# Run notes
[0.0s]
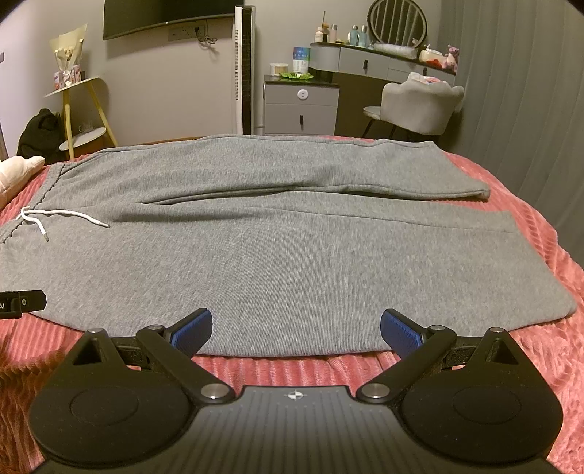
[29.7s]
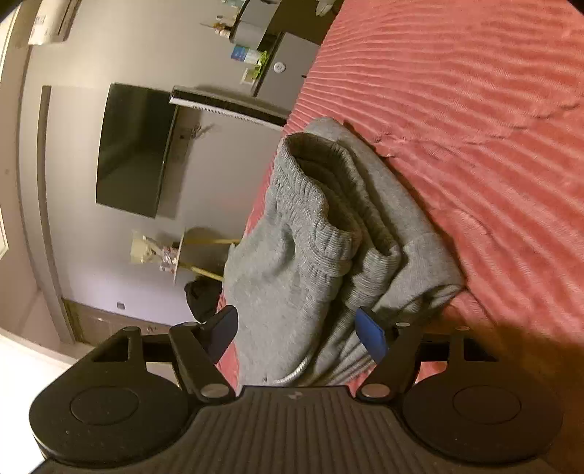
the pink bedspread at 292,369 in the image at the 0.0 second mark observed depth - 21 centimetres
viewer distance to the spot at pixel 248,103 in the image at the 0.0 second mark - 147 centimetres
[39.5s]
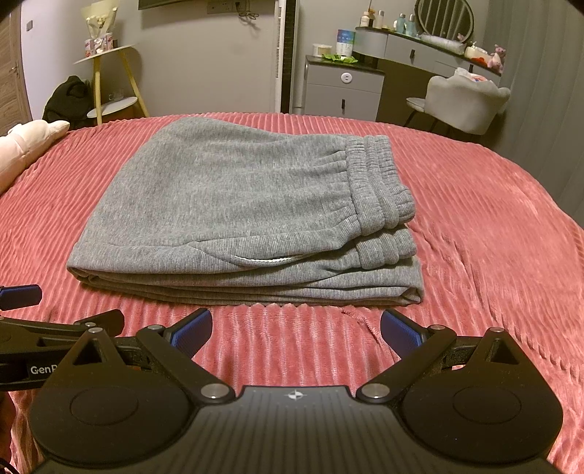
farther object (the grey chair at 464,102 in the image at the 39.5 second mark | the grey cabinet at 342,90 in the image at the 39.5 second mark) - the grey cabinet
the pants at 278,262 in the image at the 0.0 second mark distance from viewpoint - 28 centimetres
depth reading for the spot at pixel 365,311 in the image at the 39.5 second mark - 22 centimetres
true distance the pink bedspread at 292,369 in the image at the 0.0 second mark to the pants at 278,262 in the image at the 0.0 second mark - 11 centimetres
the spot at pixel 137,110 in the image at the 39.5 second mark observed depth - 161 centimetres
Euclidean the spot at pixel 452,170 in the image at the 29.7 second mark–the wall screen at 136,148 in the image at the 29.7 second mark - 208 centimetres
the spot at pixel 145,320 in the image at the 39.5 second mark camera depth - 20 centimetres
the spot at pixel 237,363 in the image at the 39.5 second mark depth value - 18 centimetres
